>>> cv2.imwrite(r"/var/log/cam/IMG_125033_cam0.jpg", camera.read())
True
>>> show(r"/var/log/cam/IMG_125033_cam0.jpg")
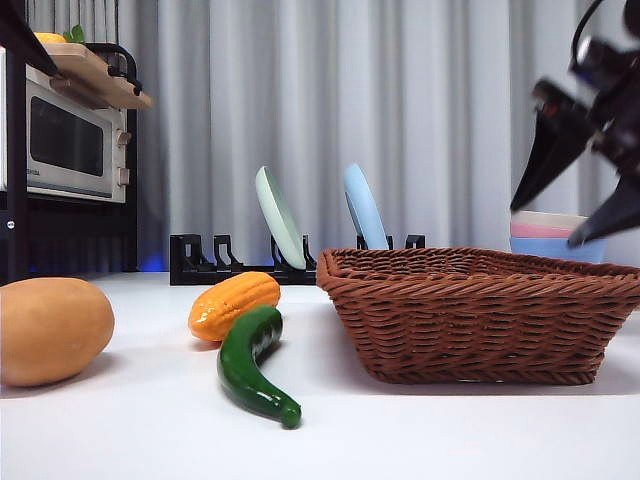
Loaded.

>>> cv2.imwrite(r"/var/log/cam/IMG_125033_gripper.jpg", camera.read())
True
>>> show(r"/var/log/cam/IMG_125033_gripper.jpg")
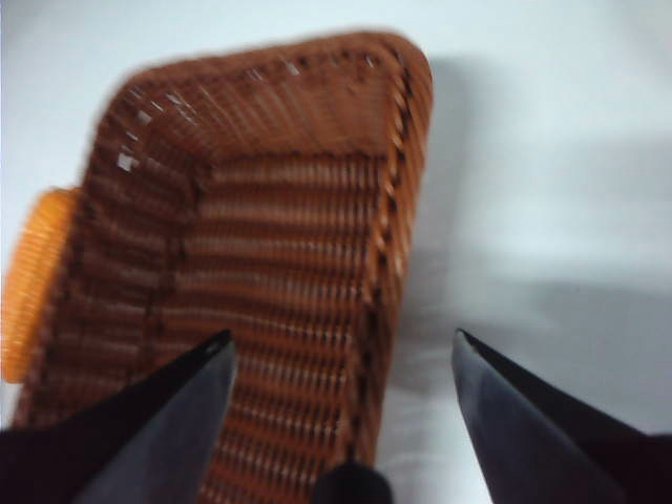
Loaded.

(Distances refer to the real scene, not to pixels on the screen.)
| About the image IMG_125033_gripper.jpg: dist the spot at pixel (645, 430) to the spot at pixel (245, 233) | 20.8 centimeters |
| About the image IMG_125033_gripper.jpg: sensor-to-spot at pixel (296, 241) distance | 25.4 centimeters |
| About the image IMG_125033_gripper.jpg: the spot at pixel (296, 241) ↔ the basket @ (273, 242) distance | 1.5 centimeters |
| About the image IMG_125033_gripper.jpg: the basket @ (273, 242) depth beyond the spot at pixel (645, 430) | 8.2 centimeters |
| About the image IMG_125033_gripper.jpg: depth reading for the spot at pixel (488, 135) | 23.4 centimeters |
